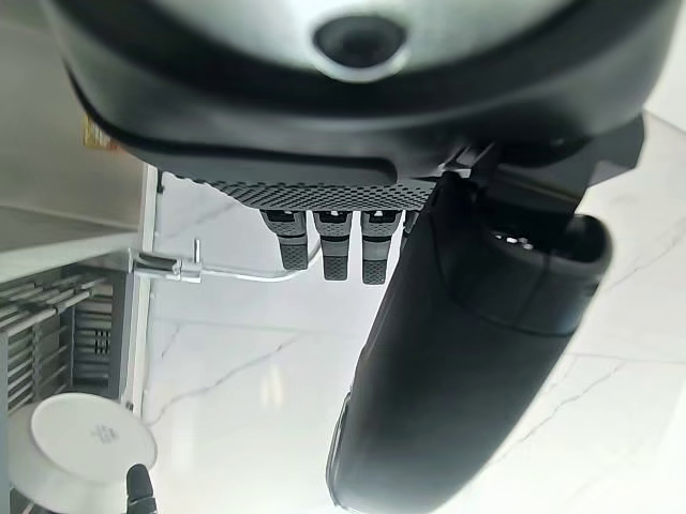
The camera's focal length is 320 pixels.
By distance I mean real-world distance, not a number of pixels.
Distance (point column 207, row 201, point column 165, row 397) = 40.1 cm
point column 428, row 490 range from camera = 7.4 cm
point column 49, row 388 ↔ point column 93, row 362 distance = 5.6 cm
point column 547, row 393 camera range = 91.2 cm
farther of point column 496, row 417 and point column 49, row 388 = point column 49, row 388
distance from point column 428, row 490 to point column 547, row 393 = 102.9 cm
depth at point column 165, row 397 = 65.2 cm
